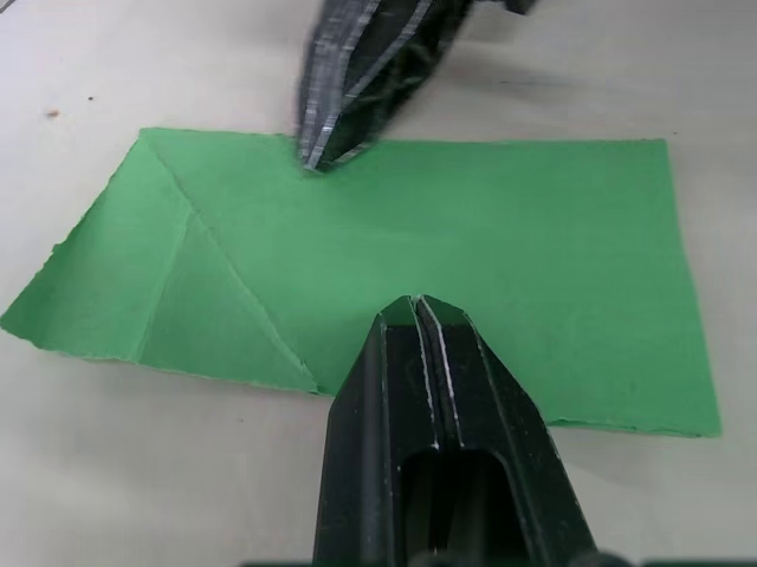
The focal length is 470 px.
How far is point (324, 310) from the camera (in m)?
0.104
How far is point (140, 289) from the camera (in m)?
0.111
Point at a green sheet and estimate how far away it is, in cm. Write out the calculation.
Location: (219, 262)
Edge pixels: (62, 244), (692, 289)
Span in pixels = sqrt((692 - 62)**2 + (289 - 244)**2) = 632 px
Real span ~ 15.1 cm
Depth = focal length * real span / span in pixels = 470 * 15.1 / 632 = 11.2 cm
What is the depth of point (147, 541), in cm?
8.9
